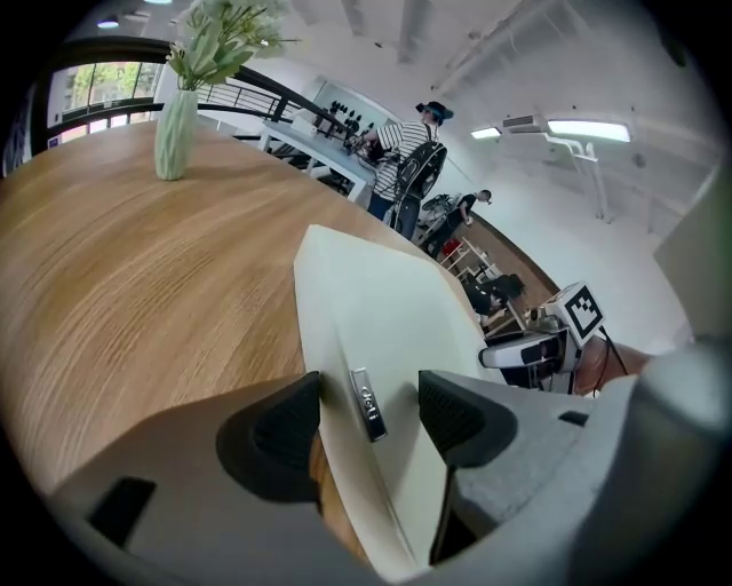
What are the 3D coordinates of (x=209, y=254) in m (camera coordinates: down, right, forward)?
(-0.034, -0.153, 0.131)

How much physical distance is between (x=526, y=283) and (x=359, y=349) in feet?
11.897

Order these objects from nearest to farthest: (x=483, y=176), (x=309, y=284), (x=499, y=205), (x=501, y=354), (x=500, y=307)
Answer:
(x=309, y=284), (x=501, y=354), (x=500, y=307), (x=499, y=205), (x=483, y=176)

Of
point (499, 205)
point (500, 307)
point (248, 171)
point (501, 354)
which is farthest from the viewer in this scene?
point (499, 205)

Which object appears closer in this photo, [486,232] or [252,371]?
[252,371]

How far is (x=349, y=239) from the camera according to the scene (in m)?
0.185

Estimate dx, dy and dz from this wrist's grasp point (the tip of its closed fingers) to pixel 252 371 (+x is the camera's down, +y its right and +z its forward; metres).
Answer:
(0.005, -0.090, -0.008)

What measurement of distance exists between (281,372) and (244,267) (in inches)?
4.23

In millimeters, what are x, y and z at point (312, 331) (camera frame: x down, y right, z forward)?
(32, -43, 127)

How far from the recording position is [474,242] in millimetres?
3992

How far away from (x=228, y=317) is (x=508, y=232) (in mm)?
4575

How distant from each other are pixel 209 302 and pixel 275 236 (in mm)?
120

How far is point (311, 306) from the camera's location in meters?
0.135

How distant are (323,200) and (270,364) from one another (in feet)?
1.158

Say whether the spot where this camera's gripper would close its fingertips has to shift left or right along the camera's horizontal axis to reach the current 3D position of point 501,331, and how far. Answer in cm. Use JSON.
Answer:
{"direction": "right", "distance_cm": 227.4}

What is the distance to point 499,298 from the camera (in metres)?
1.763

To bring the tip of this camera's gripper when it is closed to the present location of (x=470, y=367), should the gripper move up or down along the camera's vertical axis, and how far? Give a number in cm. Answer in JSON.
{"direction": "down", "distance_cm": 3.3}

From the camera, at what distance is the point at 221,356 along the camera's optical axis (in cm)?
9.4

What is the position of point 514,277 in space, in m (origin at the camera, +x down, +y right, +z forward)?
(-0.217, 2.636, 2.576)

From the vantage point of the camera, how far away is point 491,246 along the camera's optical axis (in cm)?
344.6

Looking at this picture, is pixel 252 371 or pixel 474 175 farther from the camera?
pixel 474 175

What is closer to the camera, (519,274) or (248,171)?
(248,171)

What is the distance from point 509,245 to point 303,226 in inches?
166.72

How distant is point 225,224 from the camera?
0.162 meters

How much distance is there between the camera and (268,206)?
230 mm

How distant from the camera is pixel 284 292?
161 mm

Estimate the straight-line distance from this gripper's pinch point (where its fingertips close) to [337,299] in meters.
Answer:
0.056
